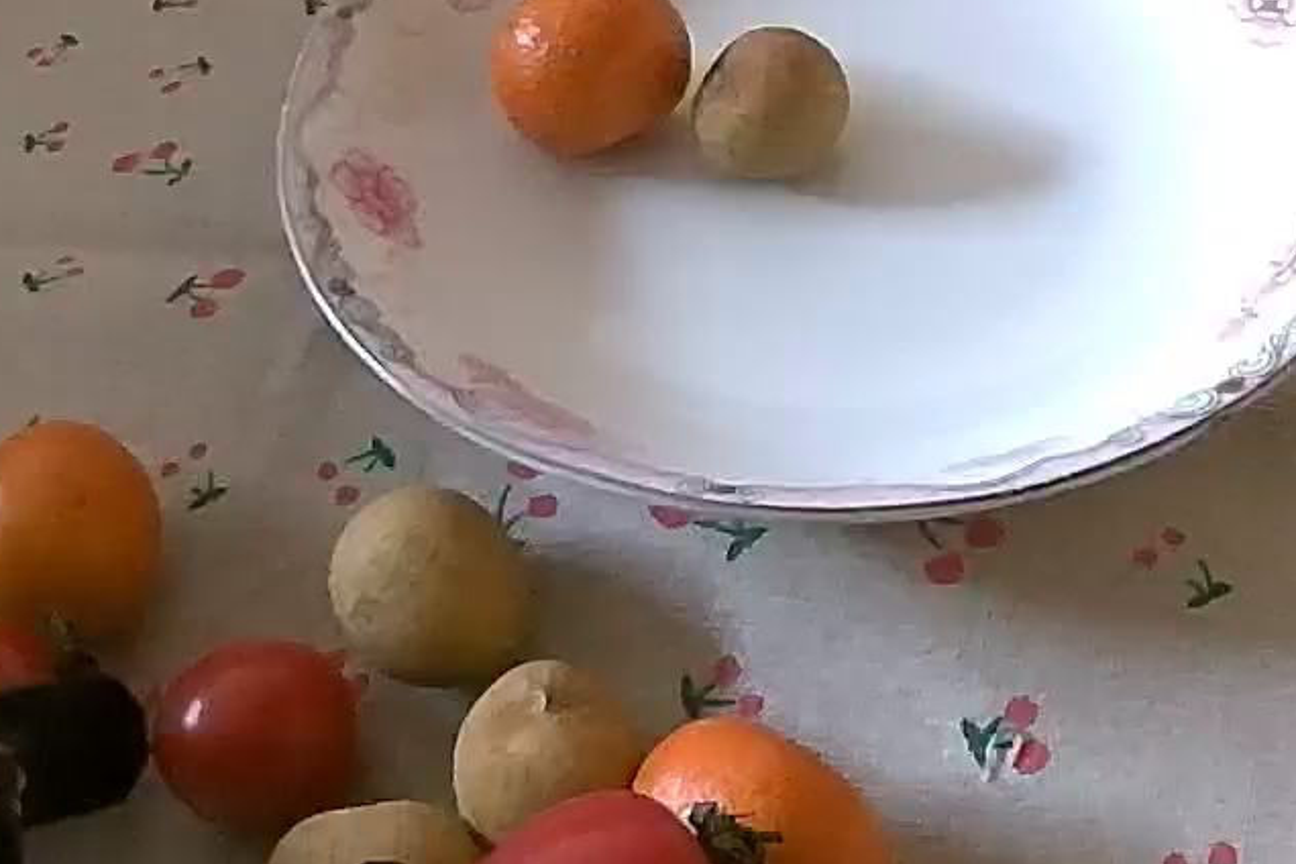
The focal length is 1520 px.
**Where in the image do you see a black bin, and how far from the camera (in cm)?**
I can't spot any black bin.

**Any idea how wide the brown fruit at [771, 104] is in cm?**
Looks like 2.7 cm.

